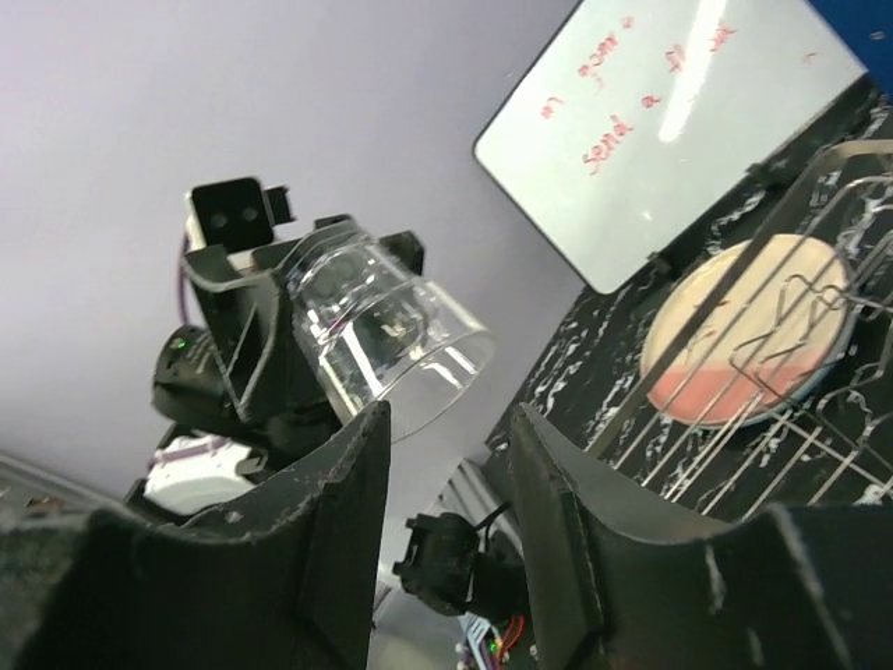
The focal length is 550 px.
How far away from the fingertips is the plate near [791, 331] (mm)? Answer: approx 425 mm
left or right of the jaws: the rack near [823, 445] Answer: Pretty sure it's right.
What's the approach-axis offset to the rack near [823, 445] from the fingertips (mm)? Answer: I'd say 118 mm.
